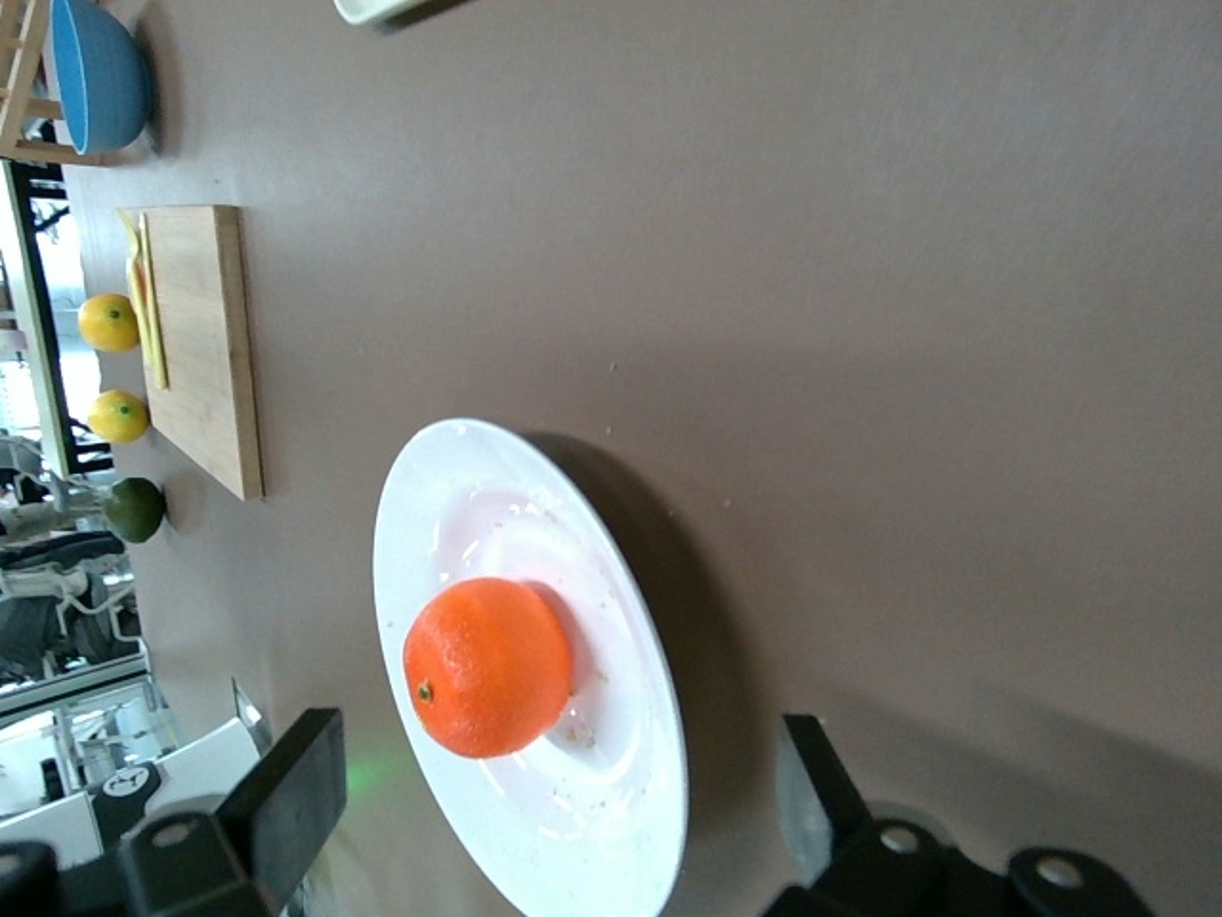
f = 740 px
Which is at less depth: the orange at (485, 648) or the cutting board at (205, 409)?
the orange
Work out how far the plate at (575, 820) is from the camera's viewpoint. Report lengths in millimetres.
319 mm
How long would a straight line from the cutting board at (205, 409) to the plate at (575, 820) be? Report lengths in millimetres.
535 mm
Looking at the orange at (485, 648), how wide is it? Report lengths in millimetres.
67 mm
